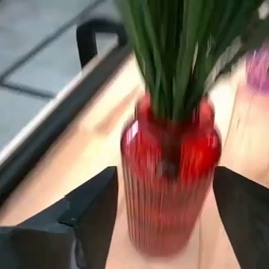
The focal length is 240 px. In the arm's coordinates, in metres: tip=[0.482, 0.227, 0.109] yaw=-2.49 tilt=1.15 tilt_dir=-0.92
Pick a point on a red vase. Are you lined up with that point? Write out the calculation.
Red vase: at (169, 176)
Going straight down, the gripper lands at: (166, 178)
Error right in the picture ≈ 0.002 m
Error up in the picture ≈ -0.001 m
Picture right, in the arm's axes = (cos(yaw), sin(yaw)) = (cos(-2.49), sin(-2.49)) = (-0.795, -0.606)
Picture up, in the arm's axes = (-sin(yaw), cos(yaw)) = (0.606, -0.795)
Move = error right × picture right + error up × picture up = 0.002 × (-0.795, -0.606) + (-0.001) × (0.606, -0.795) = (-0.002, 0.000) m
Goal = tip + move = (0.482, 0.227) + (-0.002, 0.000) = (0.480, 0.227) m
Distance to move = √((-0.002)² + 0.000²) = 0.002 m
Lined up (within 0.02 m)? 0.002 < 0.02, so yes
